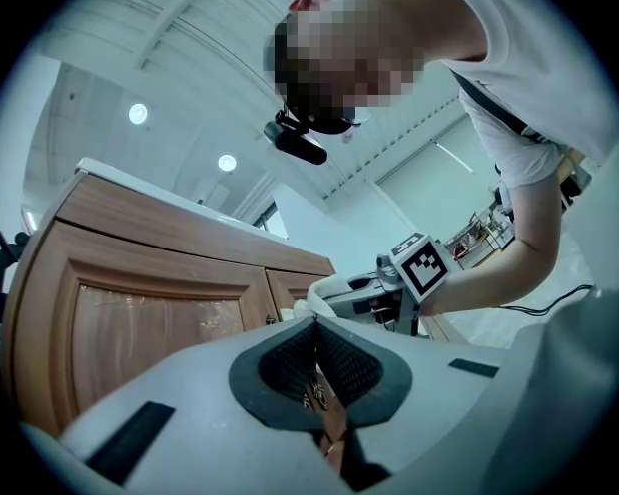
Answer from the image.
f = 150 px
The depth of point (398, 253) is 19.1 centimetres.
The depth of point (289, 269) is 29.9 centimetres.
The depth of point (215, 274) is 17.1 centimetres.
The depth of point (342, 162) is 278.5 centimetres.
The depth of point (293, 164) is 246.3 centimetres.
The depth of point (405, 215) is 251.2 centimetres.
